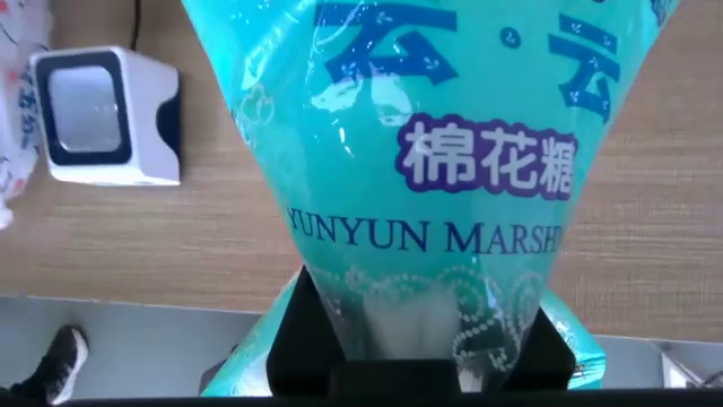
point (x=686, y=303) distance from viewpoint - 0.271 metres
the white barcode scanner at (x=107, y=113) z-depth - 0.299 metres
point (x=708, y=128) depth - 0.267 metres
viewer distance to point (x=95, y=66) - 0.293 metres
